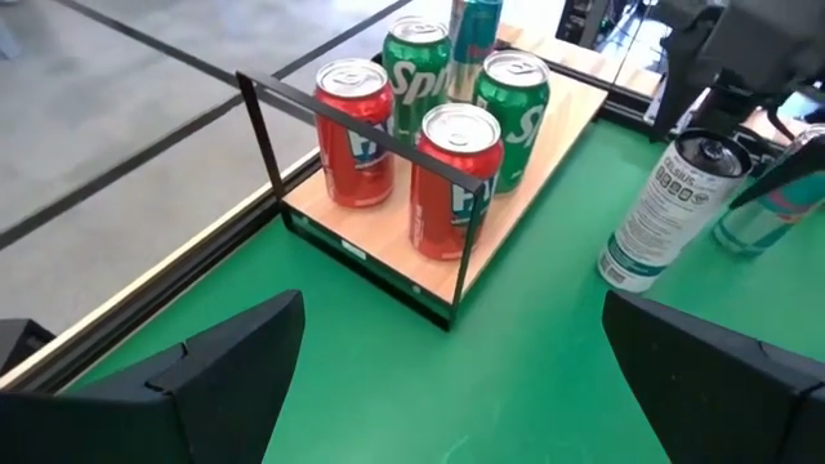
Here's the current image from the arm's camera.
Where do I need to move, side to side and up and down, to be pointing at the green Sprite can seen at (511, 84)? A rough figure will do. Use a full sentence.

To center the green Sprite can seen at (511, 84) on the tool axis, the gripper moves 7 centimeters to the right and 6 centimeters up.

Move the jaws to point at the silver lid seen at (459, 126): how far each way? A rough figure will do. Use a full sentence.

To line the gripper up with the silver lid seen at (459, 126), it should move 2 centimeters to the right and 3 centimeters up.

What is the remaining forward travel for the fingers to reach the green Sprite can seen at (511, 84)? A rough figure will do. Use a full sentence.

The approach-axis offset between the TCP and the green Sprite can seen at (511, 84) is 26 centimeters.

